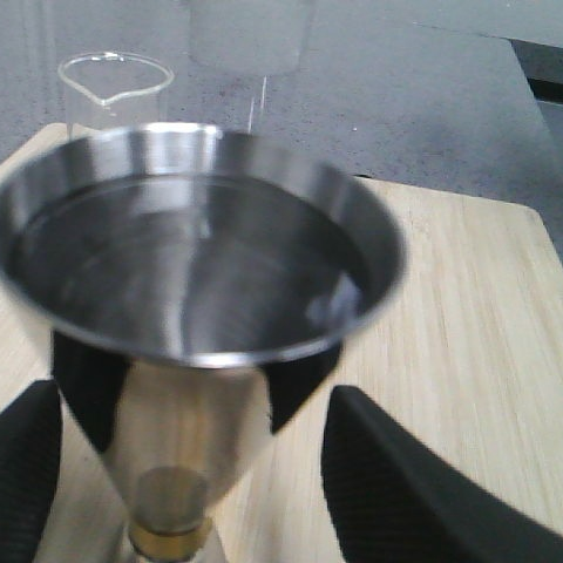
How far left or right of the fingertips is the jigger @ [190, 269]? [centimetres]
left by 0.1 centimetres
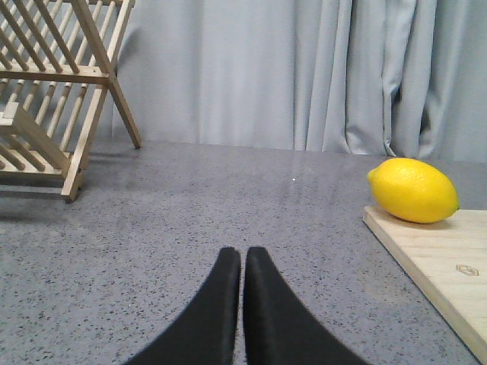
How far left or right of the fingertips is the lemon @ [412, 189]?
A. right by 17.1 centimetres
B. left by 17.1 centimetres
A. right by 17.1 centimetres
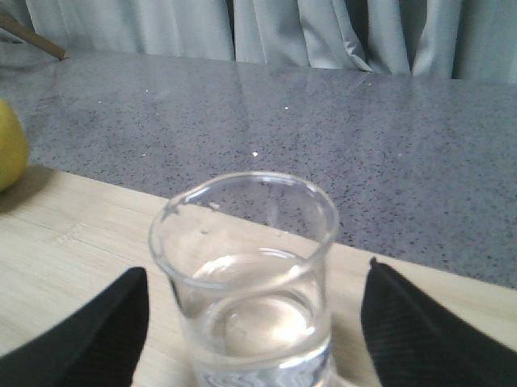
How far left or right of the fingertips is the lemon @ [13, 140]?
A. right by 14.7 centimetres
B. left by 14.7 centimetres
B. left by 14.7 centimetres
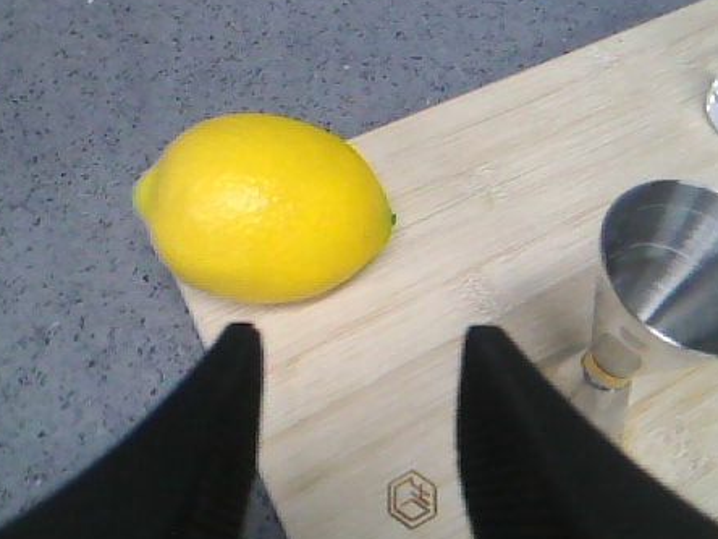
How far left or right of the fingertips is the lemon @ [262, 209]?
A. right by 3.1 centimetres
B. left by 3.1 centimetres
B. left by 3.1 centimetres
